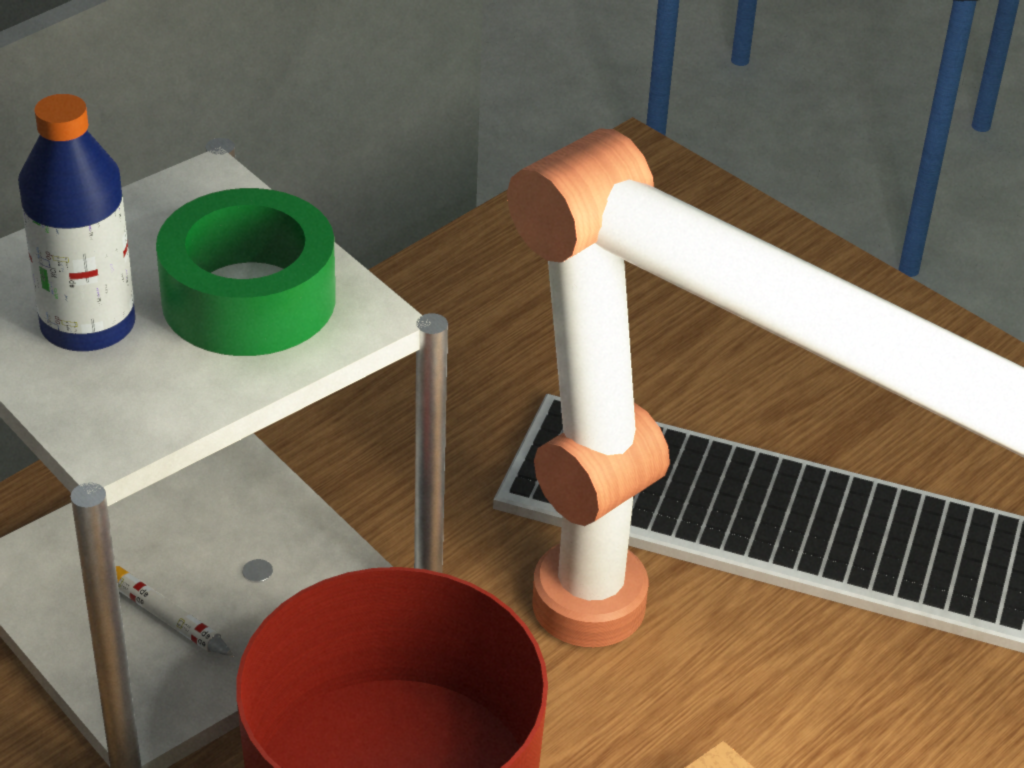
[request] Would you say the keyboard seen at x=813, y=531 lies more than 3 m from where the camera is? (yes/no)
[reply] no
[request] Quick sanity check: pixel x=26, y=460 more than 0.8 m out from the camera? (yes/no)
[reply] yes
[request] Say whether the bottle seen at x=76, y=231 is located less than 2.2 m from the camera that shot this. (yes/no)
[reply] yes
